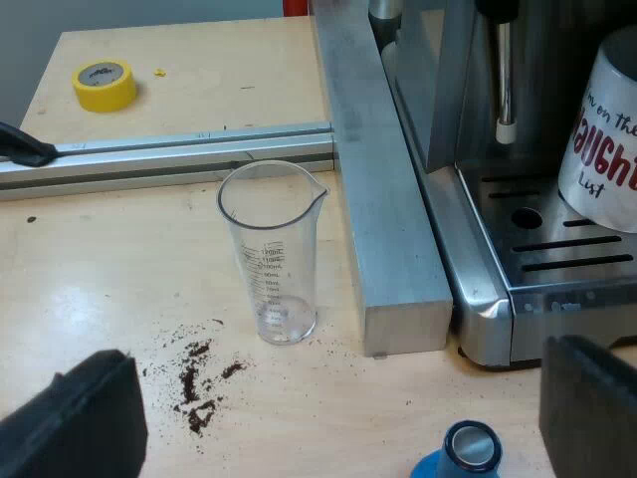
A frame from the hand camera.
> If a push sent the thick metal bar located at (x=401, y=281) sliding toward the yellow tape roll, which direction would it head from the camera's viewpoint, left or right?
left
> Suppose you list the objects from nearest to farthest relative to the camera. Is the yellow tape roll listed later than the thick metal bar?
yes
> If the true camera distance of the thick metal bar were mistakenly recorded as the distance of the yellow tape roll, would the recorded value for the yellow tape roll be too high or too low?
too low
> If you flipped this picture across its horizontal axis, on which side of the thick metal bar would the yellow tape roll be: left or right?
left
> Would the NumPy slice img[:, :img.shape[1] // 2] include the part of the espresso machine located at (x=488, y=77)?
no
